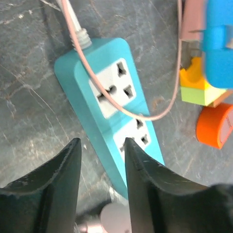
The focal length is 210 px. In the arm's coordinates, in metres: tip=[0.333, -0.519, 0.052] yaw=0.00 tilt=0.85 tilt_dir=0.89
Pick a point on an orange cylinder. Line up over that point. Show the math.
Orange cylinder: pixel (218, 124)
Spot straight below the gripper: (77, 129)
Gap right in the picture ≈ 0.183 m
Gap up in the picture ≈ -0.022 m (measured in the arm's xy plane; from this camera angle, the point appears above the landing spot)
Picture right, in the arm's axes = (cos(yaw), sin(yaw)) = (cos(0.00), sin(0.00)) = (1.000, 0.000)
Picture up, in the arm's axes = (-sin(yaw), cos(yaw)) = (0.000, 1.000)
Move = gap right × picture right + gap up × picture up = 0.183 × (1.000, 0.000) + (-0.022) × (0.000, 1.000) = (0.183, -0.022) m
Target = tip + move = (0.333, -0.519) + (0.183, -0.022) = (0.516, -0.541) m
Distance to move = √(0.183² + (-0.022)²) = 0.184 m
Already lined up (within 0.02 m)? 0.184 ≥ 0.02, so no
